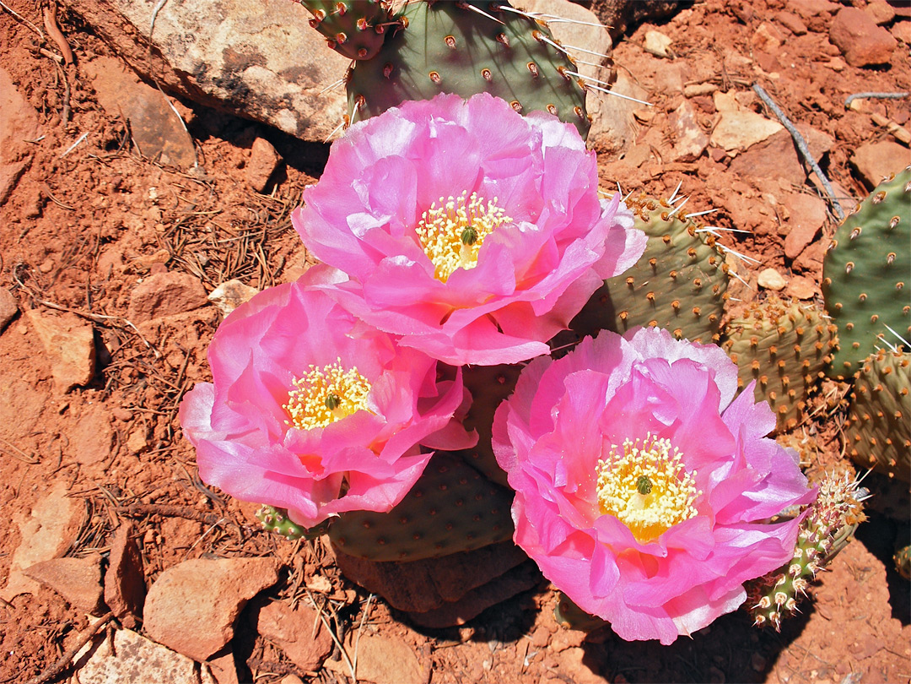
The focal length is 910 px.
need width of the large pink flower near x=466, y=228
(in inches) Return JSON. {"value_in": 3}
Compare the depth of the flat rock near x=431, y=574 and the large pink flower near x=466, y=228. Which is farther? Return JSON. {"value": "flat rock"}
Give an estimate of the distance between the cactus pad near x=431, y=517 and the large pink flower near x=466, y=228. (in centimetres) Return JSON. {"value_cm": 9}
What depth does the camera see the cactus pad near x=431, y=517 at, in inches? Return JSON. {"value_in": 10}
